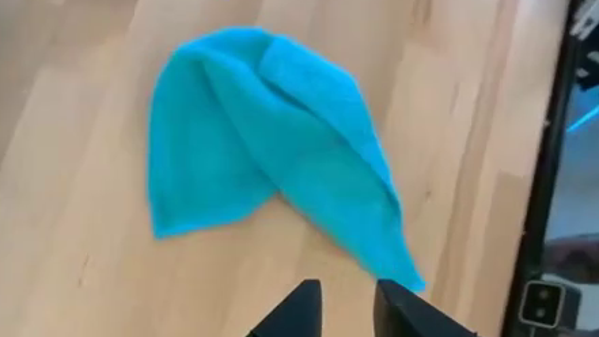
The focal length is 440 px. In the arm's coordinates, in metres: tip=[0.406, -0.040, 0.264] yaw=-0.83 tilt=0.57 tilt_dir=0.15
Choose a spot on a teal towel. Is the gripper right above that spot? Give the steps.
Teal towel: at (261, 131)
Where the gripper would land: (214, 287)
Error right in the image ~ 0.031 m
Error up in the image ~ 0.126 m
Image right, in the arm's axes = (cos(yaw), sin(yaw)) = (cos(-0.83), sin(-0.83)) = (0.675, -0.738)
Image up, in the arm's axes = (-sin(yaw), cos(yaw)) = (0.738, 0.675)
Move = error right * image right + error up * image up = 0.031 * (0.675, -0.738) + 0.126 * (0.738, 0.675) = (0.114, 0.062) m
New position = tip + move = (0.406, -0.040) + (0.114, 0.062) = (0.520, 0.022) m
Length of the move = sqrt(0.114**2 + 0.062**2) = 0.130 m
Lined up (within 0.02 m)? 0.130 >= 0.02, so no
